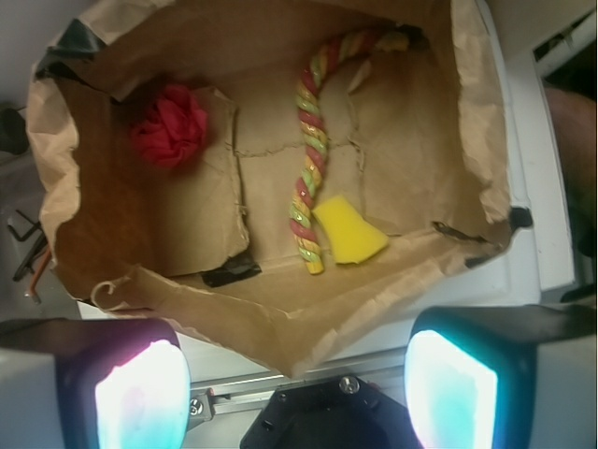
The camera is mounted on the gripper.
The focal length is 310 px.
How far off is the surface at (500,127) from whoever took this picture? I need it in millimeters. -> 143
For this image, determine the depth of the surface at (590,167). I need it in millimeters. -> 409
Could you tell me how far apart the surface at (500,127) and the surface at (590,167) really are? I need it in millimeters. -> 442
